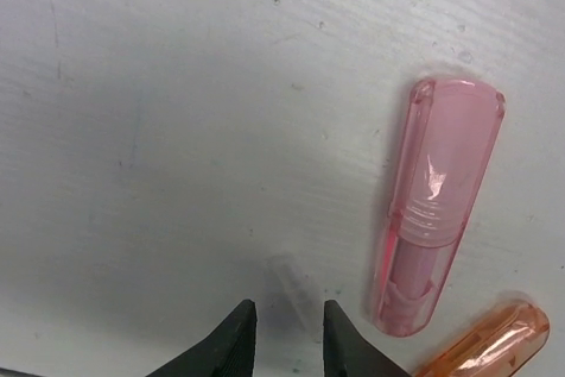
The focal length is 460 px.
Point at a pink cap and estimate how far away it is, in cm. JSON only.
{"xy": [456, 115], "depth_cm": 13.2}
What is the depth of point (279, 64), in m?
0.131
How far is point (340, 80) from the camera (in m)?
0.134
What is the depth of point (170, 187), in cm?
14.3
